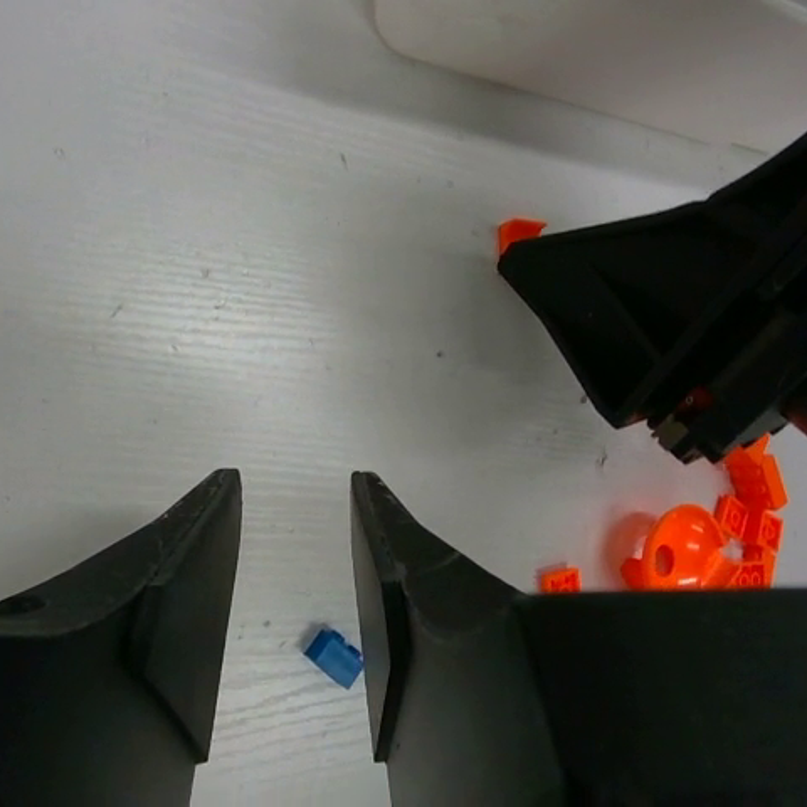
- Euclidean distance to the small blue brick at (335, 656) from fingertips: 79 millimeters
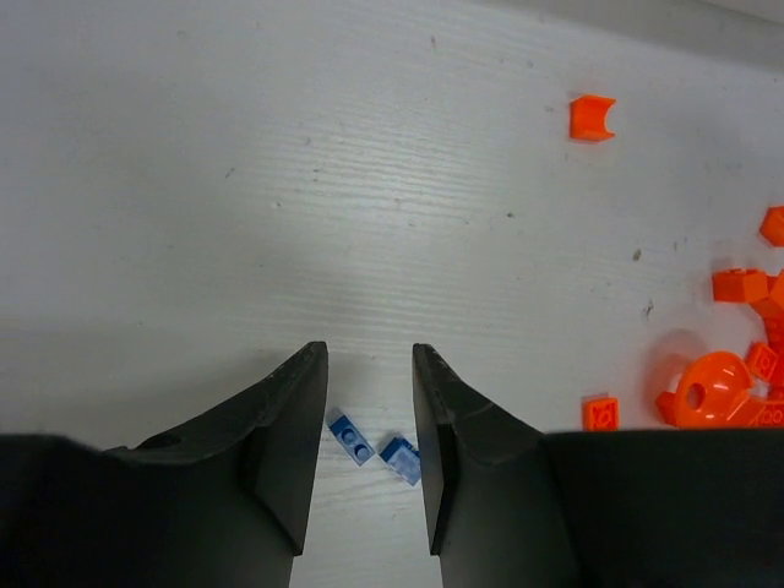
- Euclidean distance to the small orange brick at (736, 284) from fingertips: 189 millimeters
